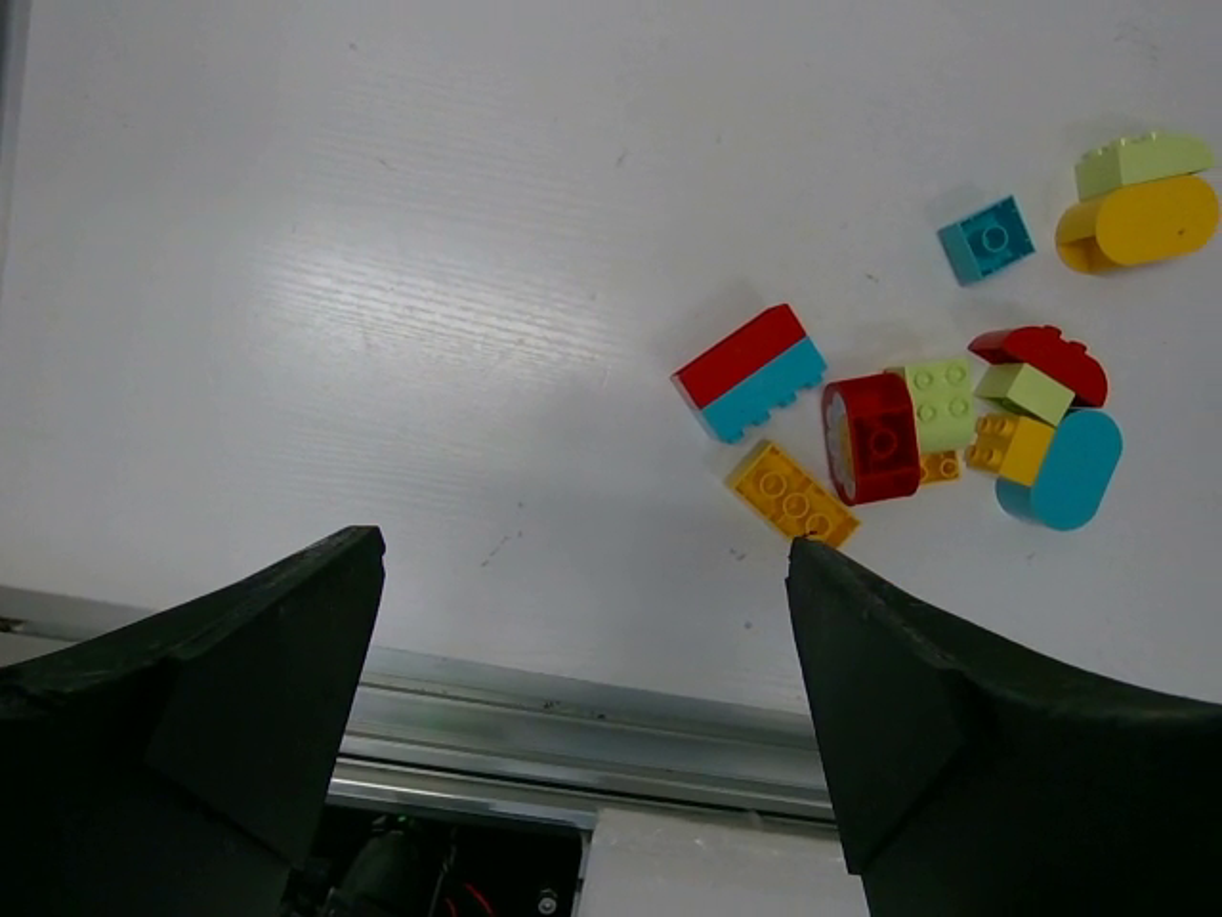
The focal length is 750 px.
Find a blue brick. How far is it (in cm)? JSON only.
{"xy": [990, 239], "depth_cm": 37.9}
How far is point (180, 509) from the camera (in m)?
0.383
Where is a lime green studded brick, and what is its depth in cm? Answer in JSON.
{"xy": [1016, 386], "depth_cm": 36.8}
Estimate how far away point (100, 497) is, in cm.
38.0
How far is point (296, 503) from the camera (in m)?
0.386
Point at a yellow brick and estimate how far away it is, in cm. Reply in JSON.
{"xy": [770, 482], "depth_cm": 38.2}
